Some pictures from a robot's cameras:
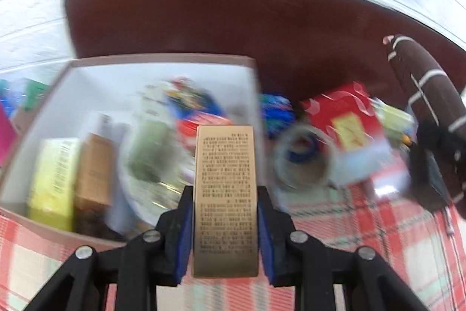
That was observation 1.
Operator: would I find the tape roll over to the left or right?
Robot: right
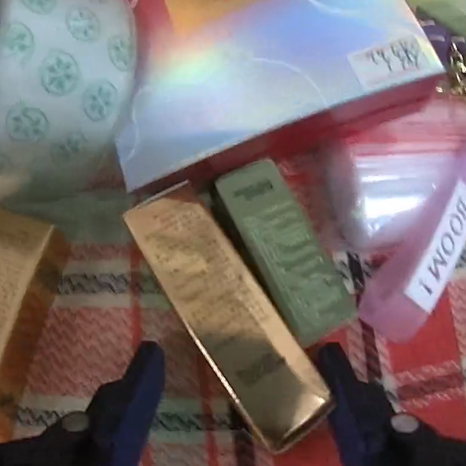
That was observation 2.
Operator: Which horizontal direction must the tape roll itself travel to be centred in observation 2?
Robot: right
